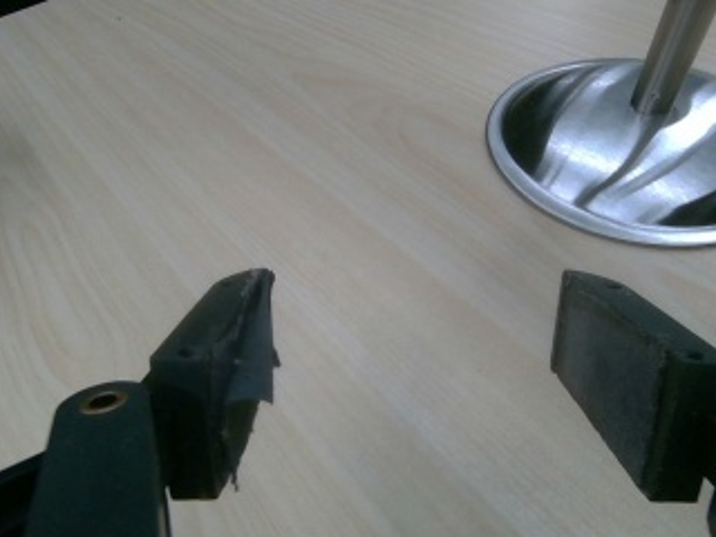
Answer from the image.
The camera sees the spot at <305, 77> at a depth of 30.5 centimeters.
A string stretched from the spot at <309, 509> to the spot at <10, 379> would measure 13.3 centimeters.
The picture puts the spot at <164, 200> at a depth of 24.8 centimeters.
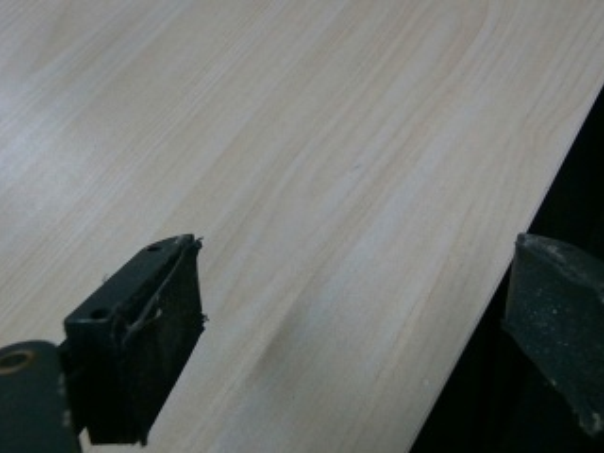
The camera sees the spot at <527, 174> at a depth of 12.5 centimeters.
A string stretched from the spot at <521, 435> to the spot at <527, 174> would measure 7.7 centimeters.
The picture puts the spot at <193, 59> at a depth of 18.9 centimeters.
